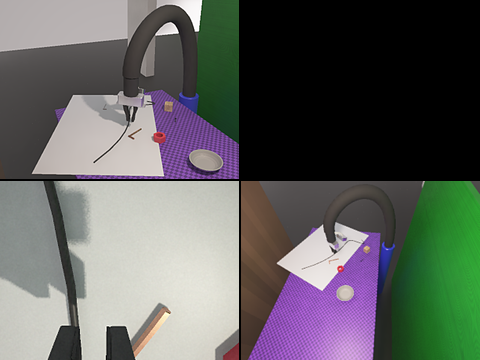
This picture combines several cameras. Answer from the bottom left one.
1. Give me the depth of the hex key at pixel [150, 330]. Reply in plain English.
Looking through the camera, the hex key at pixel [150, 330] is about 12.9 centimetres away.
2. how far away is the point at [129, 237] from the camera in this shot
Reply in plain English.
The camera depth at the point at [129, 237] is 11.4 centimetres.
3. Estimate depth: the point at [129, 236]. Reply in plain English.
The distance from the camera to the point at [129, 236] comes out to 11.4 centimetres.
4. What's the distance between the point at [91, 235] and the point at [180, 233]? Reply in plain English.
The direct distance between the point at [91, 235] and the point at [180, 233] works out to 4.7 centimetres.
